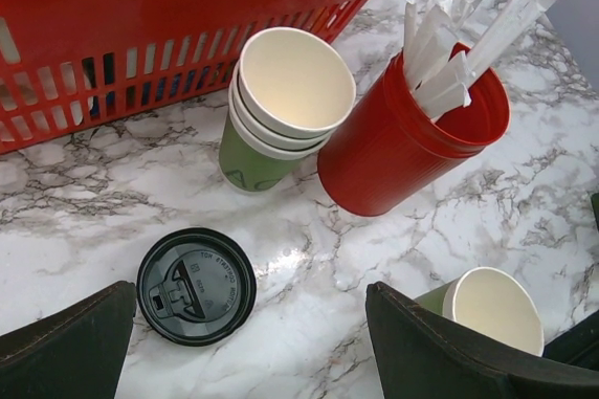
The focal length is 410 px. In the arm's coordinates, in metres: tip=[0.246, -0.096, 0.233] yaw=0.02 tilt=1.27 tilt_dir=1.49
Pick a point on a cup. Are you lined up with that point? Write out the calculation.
Cup: at (297, 87)
Going straight down, the gripper lands at: (185, 347)
Offset right in the image ≈ 0.057 m
Offset up in the image ≈ 0.179 m
Image right, in the arm's axes = (cos(yaw), sin(yaw)) = (cos(0.02), sin(0.02)) = (1.000, 0.020)
Image up, in the arm's axes = (-sin(yaw), cos(yaw)) = (-0.020, 1.000)
Move = offset right * image right + offset up * image up = 0.057 * (1.000, 0.020) + 0.179 * (-0.020, 1.000) = (0.053, 0.180) m
Target = tip + move = (0.246, -0.096) + (0.053, 0.180) = (0.299, 0.084) m
Distance to move = sqrt(0.053^2 + 0.180^2) = 0.188 m
Lined up (within 0.02 m)? 0.188 >= 0.02, so no
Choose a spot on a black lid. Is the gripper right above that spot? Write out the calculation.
Black lid: at (195, 286)
Going straight down, the gripper lands at: (185, 347)
Offset right in the image ≈ 0.004 m
Offset up in the image ≈ 0.047 m
Image right, in the arm's axes = (cos(yaw), sin(yaw)) = (cos(0.02), sin(0.02)) = (1.000, 0.020)
Image up, in the arm's axes = (-sin(yaw), cos(yaw)) = (-0.020, 1.000)
Move = offset right * image right + offset up * image up = 0.004 * (1.000, 0.020) + 0.047 * (-0.020, 1.000) = (0.003, 0.047) m
Target = tip + move = (0.246, -0.096) + (0.003, 0.047) = (0.249, -0.049) m
Distance to move = sqrt(0.003^2 + 0.047^2) = 0.047 m
Lined up (within 0.02 m)? 0.047 >= 0.02, so no
